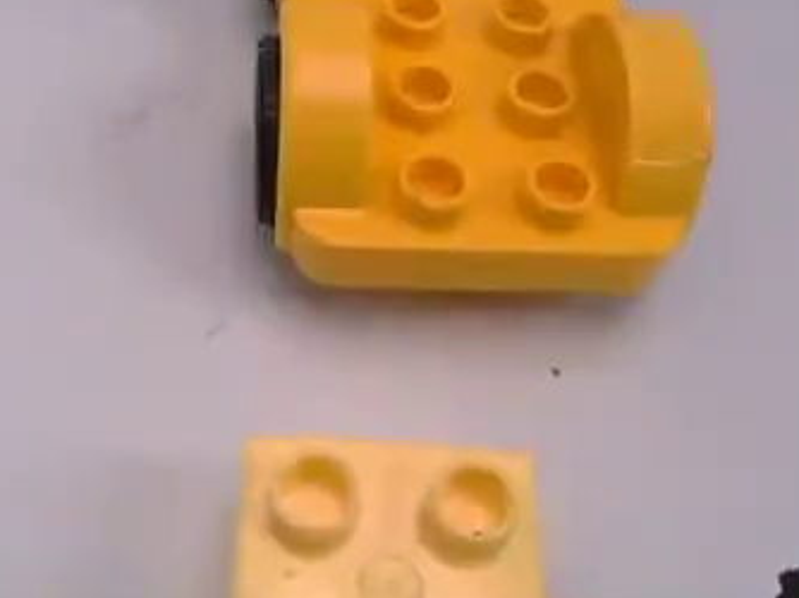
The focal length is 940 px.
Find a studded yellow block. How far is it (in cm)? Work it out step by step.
Location: (496, 132)
Edge pixels: (281, 43), (700, 52)
Apparent size = sqrt((700 - 281)^2 + (52 - 43)^2) = 419 px
Real size: about 5.5 cm
Distance = focal length * real size / apparent size = 940 * 5.5 / 419 = 12.3 cm
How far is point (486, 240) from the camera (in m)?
0.119
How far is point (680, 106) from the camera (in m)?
0.119
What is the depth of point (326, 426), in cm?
12.5
